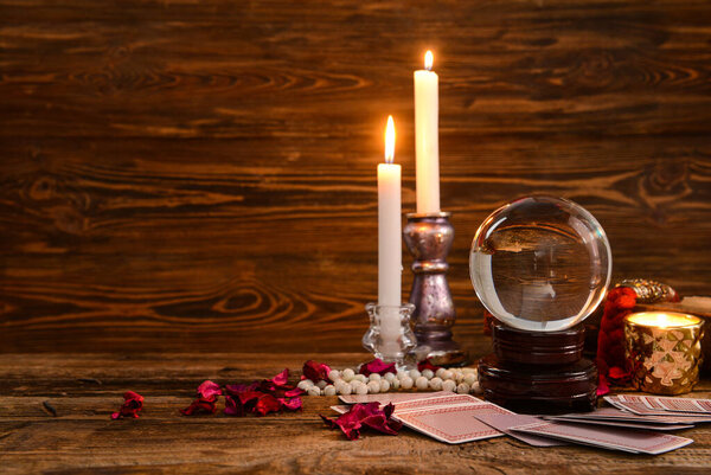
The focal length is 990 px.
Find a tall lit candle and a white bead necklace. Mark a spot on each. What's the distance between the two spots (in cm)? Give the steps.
Tall lit candle: at (390, 225), depth ≈ 89.0 cm
White bead necklace: at (395, 382), depth ≈ 86.1 cm
Gap across the image ≈ 13.7 cm
Depth gap = 89.0 - 86.1 = 2.9 cm
Straight-line distance = √(gap across the image² + depth gap²) = √(13.7² + 2.9²) = 14.0 cm
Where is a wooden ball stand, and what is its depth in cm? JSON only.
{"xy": [538, 371], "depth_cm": 77.8}
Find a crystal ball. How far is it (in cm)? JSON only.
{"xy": [540, 263], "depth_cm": 77.6}
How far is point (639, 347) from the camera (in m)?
0.830
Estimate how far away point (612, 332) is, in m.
0.878
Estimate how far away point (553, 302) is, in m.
0.780
